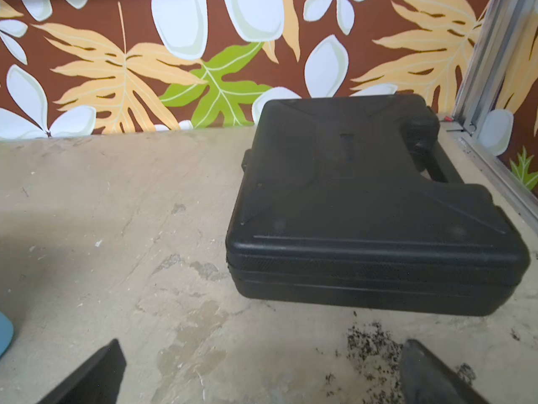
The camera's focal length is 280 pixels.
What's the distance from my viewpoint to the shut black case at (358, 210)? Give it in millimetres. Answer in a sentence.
The depth of the shut black case at (358, 210) is 198 millimetres.
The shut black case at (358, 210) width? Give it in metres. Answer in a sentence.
Edge to edge, the shut black case at (358, 210) spans 0.184 metres.
